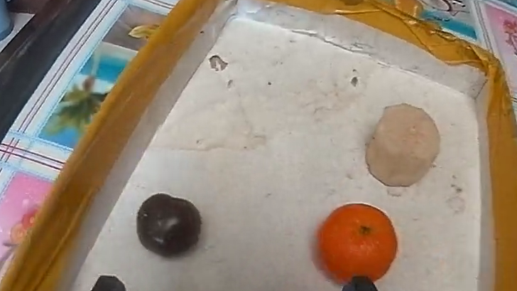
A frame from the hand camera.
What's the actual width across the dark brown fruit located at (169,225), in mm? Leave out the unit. 26
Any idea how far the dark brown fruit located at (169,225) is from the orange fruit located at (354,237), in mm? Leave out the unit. 75
